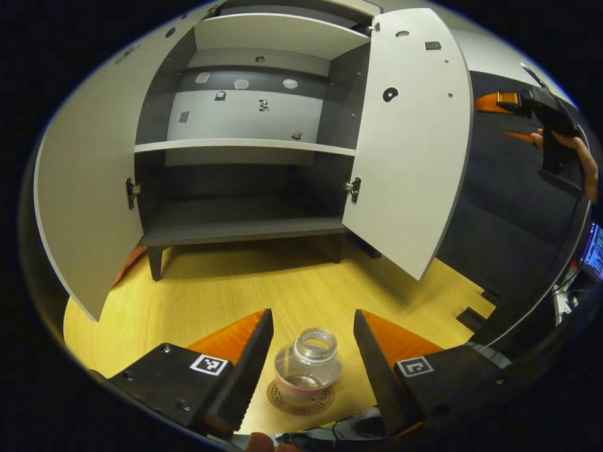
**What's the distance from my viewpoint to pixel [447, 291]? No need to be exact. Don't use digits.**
forty centimetres

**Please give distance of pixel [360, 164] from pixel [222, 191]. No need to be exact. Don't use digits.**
forty-one centimetres

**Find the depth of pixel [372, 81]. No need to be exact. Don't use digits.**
thirty-two centimetres

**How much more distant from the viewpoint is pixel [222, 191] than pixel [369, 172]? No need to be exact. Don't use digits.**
twenty centimetres

